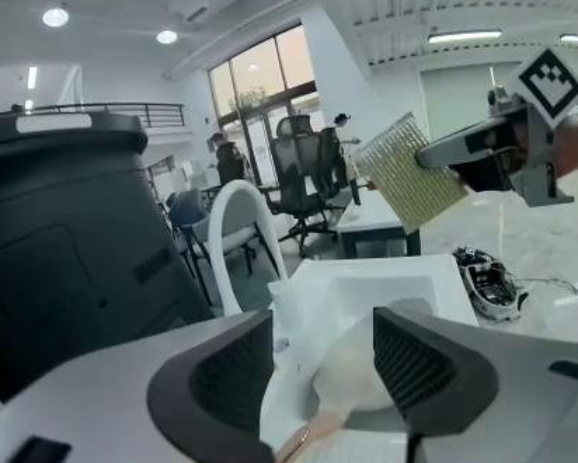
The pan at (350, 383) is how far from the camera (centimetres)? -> Approximately 42.3cm.
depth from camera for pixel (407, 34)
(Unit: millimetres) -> Approximately 2294mm.
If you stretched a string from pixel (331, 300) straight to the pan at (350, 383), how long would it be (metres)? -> Approximately 0.229m.
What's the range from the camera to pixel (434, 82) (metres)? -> Approximately 3.414m.
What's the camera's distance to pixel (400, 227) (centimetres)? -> Approximately 92.0cm.
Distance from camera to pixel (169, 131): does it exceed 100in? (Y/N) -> Y.
